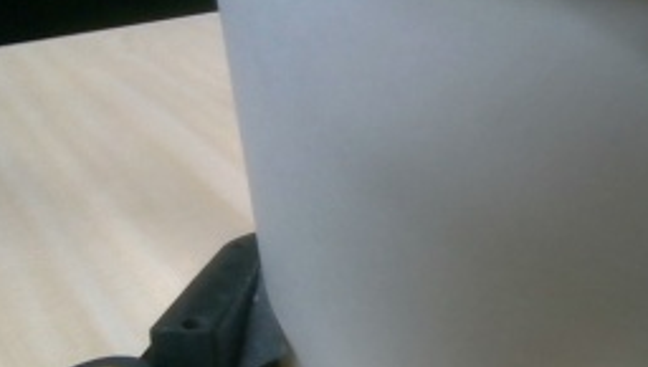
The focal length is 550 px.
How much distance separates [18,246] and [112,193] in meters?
0.051

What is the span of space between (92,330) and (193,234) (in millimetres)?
65

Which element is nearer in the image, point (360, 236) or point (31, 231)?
point (360, 236)

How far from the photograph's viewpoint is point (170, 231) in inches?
10.57

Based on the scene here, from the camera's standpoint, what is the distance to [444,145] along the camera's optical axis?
41mm

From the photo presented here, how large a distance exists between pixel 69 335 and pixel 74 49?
353 millimetres

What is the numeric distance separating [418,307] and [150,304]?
193 millimetres

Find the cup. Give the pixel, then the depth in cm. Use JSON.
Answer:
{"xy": [474, 216], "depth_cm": 4.4}

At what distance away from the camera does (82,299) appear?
230 millimetres

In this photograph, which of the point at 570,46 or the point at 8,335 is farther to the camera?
the point at 8,335

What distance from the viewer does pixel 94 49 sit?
50.3cm

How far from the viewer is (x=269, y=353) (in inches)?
2.52

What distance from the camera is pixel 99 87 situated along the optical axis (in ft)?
1.403

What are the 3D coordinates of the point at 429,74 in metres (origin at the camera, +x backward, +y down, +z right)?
(-0.039, -0.008, 0.008)

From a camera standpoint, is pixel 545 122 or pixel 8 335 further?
pixel 8 335

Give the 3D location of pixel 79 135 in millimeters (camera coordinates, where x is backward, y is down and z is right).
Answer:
(-360, -28, -146)

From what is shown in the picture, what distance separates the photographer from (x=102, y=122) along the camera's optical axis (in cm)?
37.4

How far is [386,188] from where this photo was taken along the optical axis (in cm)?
4.6
